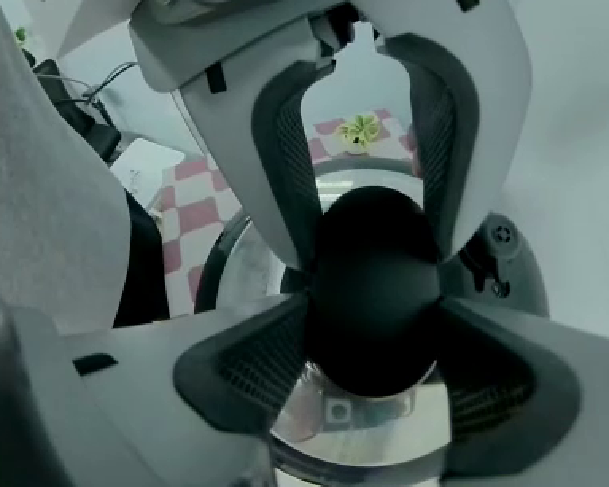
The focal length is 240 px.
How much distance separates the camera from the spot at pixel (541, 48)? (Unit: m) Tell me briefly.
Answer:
I'd estimate 0.222 meters.
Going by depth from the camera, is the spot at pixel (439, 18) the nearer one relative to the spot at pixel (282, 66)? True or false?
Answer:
True.
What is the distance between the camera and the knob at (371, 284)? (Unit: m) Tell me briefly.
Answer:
0.087 meters from the camera.
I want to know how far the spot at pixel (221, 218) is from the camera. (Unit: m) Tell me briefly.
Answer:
Approximately 0.464 meters.
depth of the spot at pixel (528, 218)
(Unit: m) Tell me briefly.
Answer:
Around 0.395 meters.
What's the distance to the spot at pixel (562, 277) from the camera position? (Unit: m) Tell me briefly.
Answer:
Close to 0.317 meters.
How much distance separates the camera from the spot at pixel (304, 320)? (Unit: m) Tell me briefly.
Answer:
I'd estimate 0.089 meters.
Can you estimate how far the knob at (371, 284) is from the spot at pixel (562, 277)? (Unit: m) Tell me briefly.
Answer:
Estimated: 0.530 meters.
